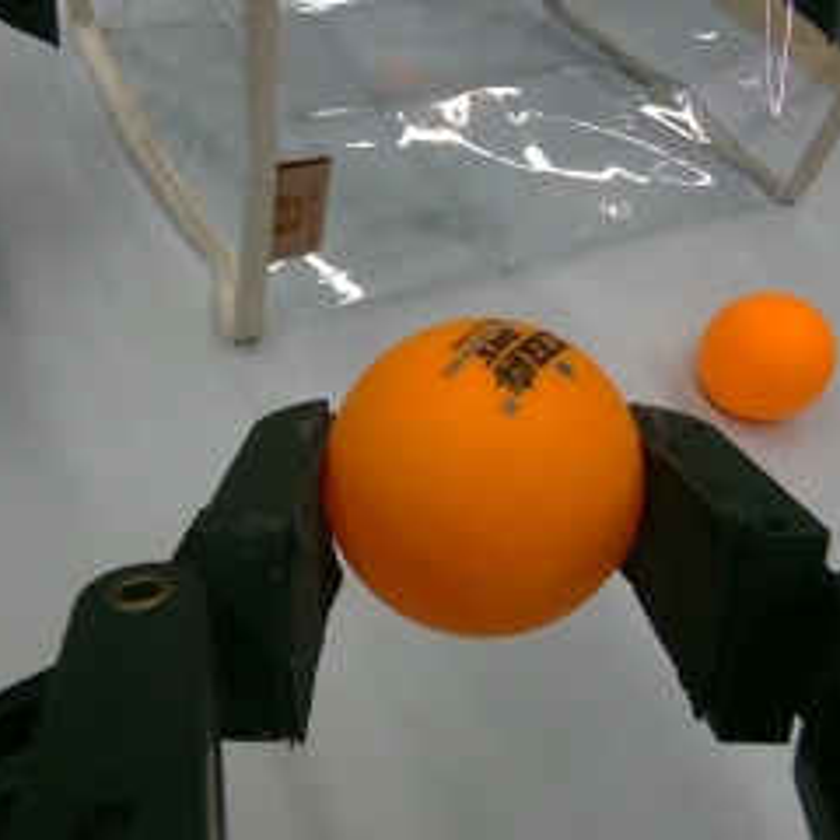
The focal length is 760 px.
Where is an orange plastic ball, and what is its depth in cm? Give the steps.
Location: (768, 351)
Edge pixels: (766, 292), (766, 418)
Apparent size = 418 - 292 = 126 px
Physical size: about 3.9 cm
Depth = focal length * physical size / apparent size = 760 * 3.9 / 126 = 23.5 cm
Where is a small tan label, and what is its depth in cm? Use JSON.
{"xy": [299, 208], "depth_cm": 21.1}
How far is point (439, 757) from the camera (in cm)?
17.5
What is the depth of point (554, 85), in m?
0.36
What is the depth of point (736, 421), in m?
0.25
